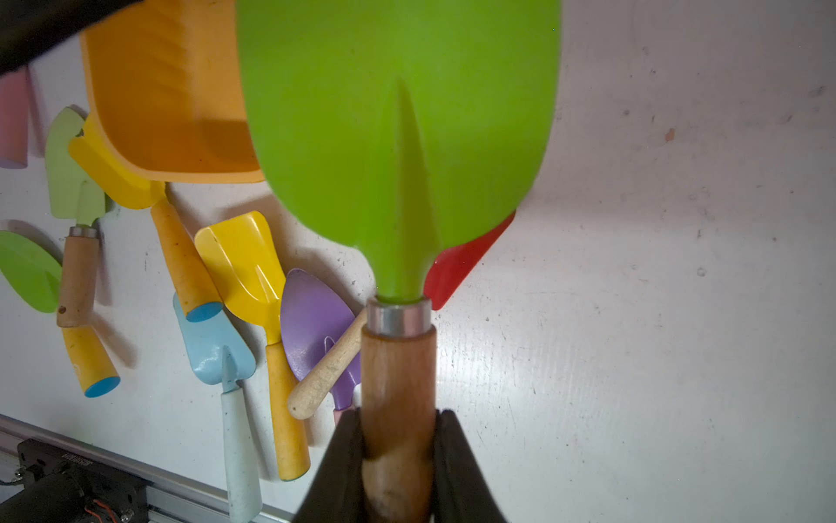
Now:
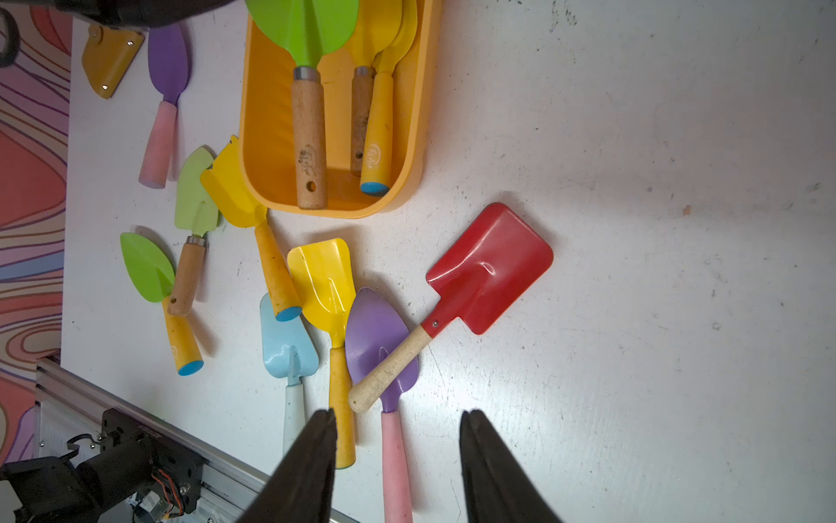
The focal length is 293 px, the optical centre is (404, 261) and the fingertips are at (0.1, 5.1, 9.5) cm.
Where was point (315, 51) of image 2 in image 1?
out of view
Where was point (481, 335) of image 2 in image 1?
[439, 311]
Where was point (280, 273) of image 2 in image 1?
[187, 263]
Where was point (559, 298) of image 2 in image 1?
[525, 258]
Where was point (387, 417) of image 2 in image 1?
[340, 415]
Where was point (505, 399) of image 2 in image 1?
[471, 378]
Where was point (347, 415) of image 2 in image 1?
[293, 420]
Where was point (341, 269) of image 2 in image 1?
[264, 249]
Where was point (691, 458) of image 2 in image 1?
[672, 418]
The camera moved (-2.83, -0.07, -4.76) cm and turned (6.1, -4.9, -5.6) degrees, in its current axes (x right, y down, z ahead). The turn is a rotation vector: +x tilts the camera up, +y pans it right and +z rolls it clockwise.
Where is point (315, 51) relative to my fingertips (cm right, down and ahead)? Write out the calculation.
In image 1: out of view, so can't triangulate
Estimated depth: about 19.4 cm
Right of the camera: about -5.9 cm
Down from the camera: about -12.9 cm
Offset = (right, down, depth) - fingertips = (-5.9, -12.9, 19.4) - (0.1, 5.1, 9.5) = (-6.0, -18.0, 9.9) cm
Between the fingers? no
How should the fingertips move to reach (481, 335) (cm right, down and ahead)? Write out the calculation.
In image 1: (439, 311)
Lens distortion: small
Corrected for the turn = (439, 311) rotated by (-6.1, 4.9, 5.6) degrees = (459, 349)
Shift in x = 459 - 481 = -22 px
Pixels from centre = 459 - 404 = 55 px
Depth = (focal length * move right - pixels from centre * move ahead) / shift = (293 * (-2.83) - 55 * (-4.76)) / (-22) = (-829.19 - (-261.8)) / (-22) = -567.39 / (-22) = 25.8 cm
Right of the camera: about 6.7 cm
Down from the camera: about 6.1 cm
Offset = (right, down, depth) - fingertips = (6.7, 6.1, 25.8) - (0.1, 5.1, 9.5) = (6.6, 1.0, 16.3) cm
Between the fingers? no
